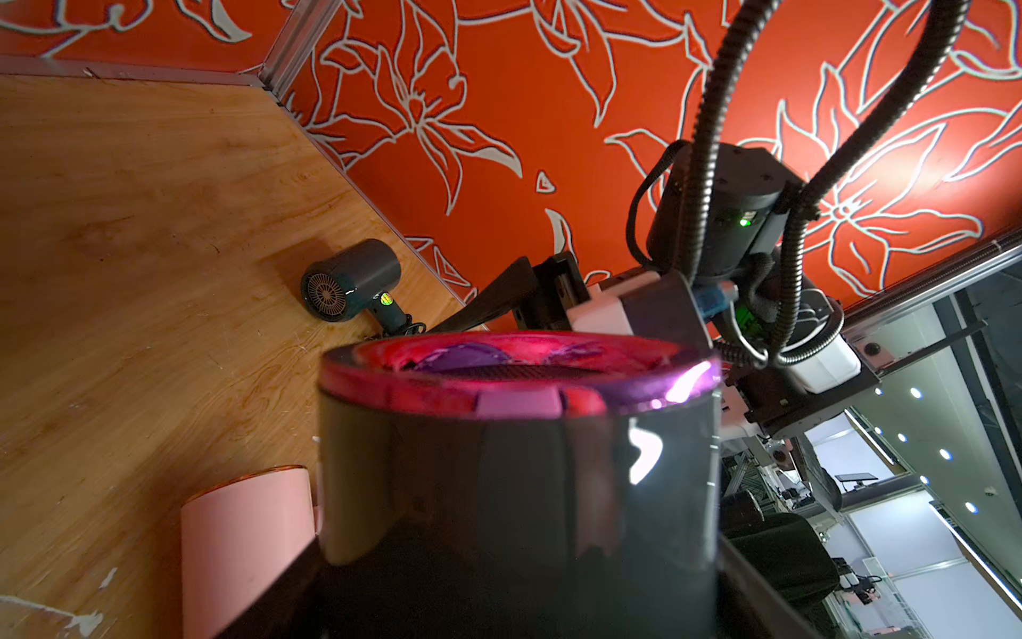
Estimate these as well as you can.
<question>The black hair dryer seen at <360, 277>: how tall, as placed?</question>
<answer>7.2 cm</answer>
